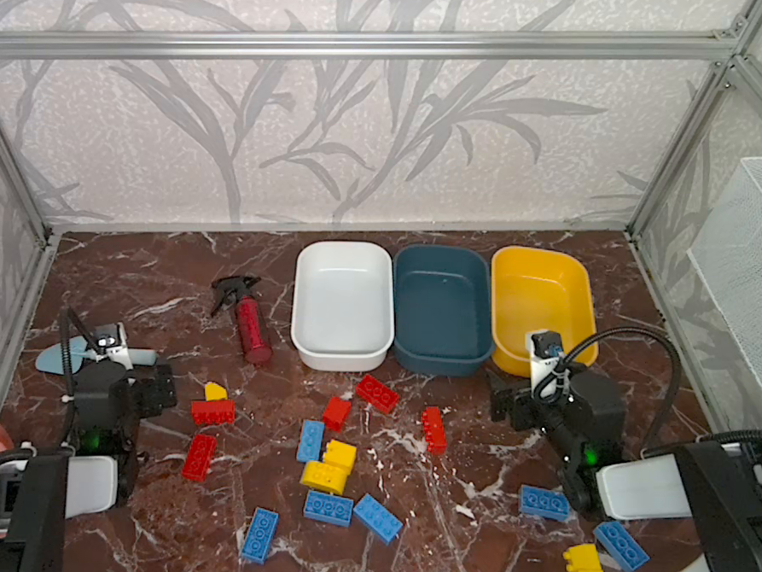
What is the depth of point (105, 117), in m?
1.080
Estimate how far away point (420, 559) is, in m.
0.839
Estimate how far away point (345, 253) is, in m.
1.105
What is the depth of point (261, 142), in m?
1.124
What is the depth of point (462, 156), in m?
1.158
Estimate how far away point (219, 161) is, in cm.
115.9
